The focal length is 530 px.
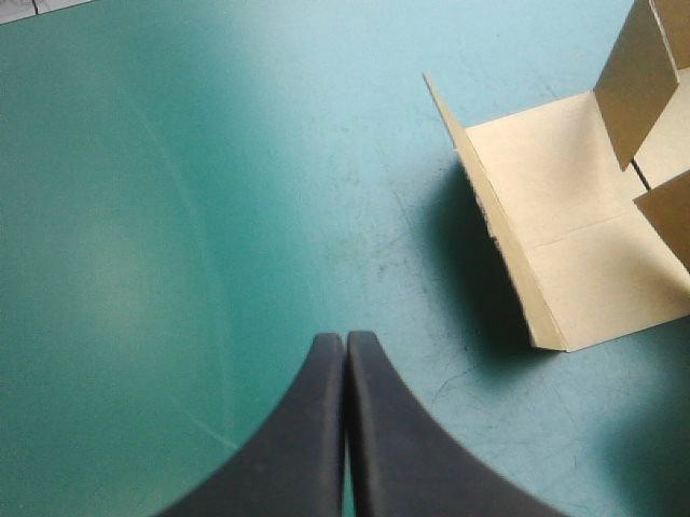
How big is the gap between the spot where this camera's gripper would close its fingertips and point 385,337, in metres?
0.24

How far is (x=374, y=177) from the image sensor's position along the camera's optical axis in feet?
1.33

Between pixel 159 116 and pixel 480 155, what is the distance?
0.856ft

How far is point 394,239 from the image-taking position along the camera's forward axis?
0.38m

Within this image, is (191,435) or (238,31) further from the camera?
(238,31)

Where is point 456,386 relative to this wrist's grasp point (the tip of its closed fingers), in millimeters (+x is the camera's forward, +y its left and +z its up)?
(216, -71, -65)

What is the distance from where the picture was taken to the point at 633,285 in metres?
0.35

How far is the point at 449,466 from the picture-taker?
68 millimetres

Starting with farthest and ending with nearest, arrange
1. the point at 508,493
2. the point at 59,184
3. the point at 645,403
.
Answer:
the point at 59,184
the point at 645,403
the point at 508,493

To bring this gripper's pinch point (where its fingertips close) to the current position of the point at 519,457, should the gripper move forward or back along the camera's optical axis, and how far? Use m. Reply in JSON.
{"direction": "forward", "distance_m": 0.196}

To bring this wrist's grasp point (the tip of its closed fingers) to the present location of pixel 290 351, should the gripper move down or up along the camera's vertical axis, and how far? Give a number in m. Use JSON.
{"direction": "down", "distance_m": 0.048}

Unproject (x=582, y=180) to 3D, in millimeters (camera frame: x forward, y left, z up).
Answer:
(389, -175, 38)

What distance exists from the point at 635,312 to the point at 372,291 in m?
0.17

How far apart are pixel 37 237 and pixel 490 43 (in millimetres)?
392

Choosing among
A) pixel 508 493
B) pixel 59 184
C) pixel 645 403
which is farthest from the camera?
pixel 59 184

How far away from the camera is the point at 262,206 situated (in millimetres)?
400

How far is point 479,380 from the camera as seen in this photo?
33.6 cm

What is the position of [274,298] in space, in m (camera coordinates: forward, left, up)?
(0.367, 0.046, -0.046)

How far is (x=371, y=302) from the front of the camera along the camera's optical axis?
362 millimetres

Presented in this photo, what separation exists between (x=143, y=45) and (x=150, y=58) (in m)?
0.02

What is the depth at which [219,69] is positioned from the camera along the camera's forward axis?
18.14 inches

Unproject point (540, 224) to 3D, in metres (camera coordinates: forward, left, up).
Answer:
(0.376, -0.140, 0.005)

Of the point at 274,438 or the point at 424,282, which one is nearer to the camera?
the point at 274,438

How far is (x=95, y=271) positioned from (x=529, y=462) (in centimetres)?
31.4

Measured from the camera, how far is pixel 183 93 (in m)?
0.45

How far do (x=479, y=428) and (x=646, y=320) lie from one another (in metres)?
0.13

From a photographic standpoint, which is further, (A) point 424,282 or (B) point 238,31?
(B) point 238,31
